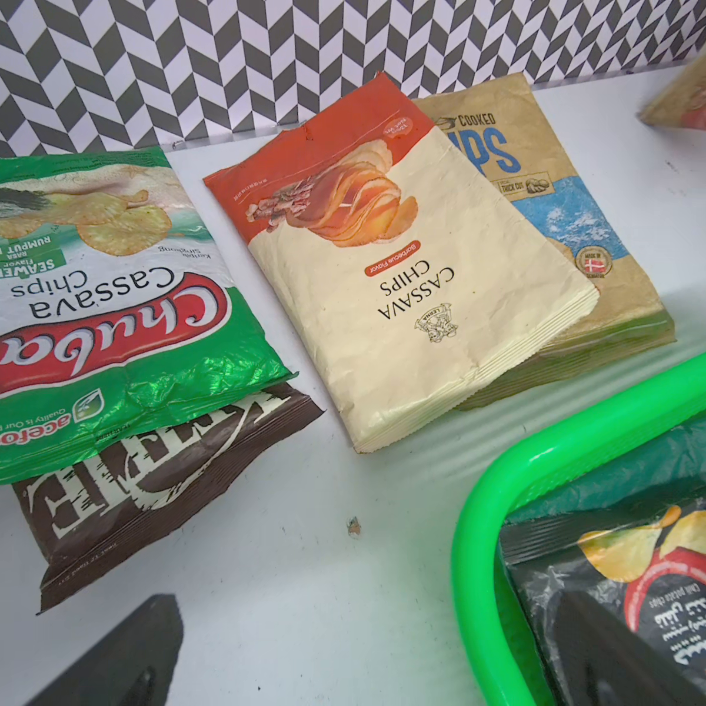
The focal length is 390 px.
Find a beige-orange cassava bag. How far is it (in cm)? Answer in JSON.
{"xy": [423, 287], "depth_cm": 30.2}
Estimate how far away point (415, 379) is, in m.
0.278
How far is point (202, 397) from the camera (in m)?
0.239
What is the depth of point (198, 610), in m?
0.234
